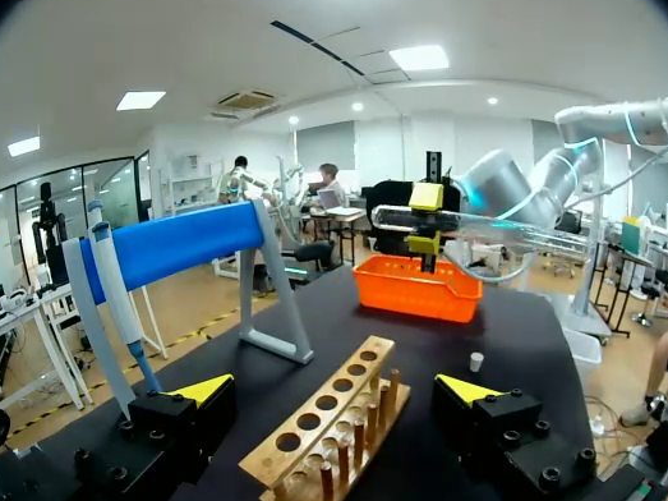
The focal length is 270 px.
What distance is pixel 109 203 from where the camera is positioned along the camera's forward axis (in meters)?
4.068

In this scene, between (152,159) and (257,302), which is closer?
(257,302)

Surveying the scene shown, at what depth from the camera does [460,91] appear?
10.743 feet

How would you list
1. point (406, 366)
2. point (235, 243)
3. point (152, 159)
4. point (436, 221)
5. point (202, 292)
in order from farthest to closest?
point (152, 159)
point (202, 292)
point (406, 366)
point (235, 243)
point (436, 221)

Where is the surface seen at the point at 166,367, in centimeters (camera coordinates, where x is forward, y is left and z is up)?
(40.0, 31.3, -20.8)

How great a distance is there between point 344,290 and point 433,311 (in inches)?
10.39

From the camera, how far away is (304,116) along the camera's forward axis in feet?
16.357

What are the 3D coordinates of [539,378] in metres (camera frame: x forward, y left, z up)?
(0.315, -0.343, -0.200)

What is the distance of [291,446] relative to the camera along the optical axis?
0.261m

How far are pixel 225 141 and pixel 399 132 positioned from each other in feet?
11.514

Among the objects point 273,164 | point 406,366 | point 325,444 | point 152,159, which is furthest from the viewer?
point 273,164

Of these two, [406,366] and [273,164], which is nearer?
[406,366]

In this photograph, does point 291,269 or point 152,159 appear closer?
point 291,269

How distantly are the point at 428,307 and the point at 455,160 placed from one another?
4.983 metres

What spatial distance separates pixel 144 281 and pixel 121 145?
5890 millimetres

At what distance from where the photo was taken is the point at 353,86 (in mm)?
3652

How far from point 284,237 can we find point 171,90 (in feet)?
8.336

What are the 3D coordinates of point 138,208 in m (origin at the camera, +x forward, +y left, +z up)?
(4.648, 4.131, 1.009)

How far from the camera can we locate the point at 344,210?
289.4cm

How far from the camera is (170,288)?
303.8cm

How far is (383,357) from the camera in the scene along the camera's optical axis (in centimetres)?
30.4

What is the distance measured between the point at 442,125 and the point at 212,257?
17.501 feet

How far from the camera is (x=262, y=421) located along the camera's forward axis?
0.977 ft
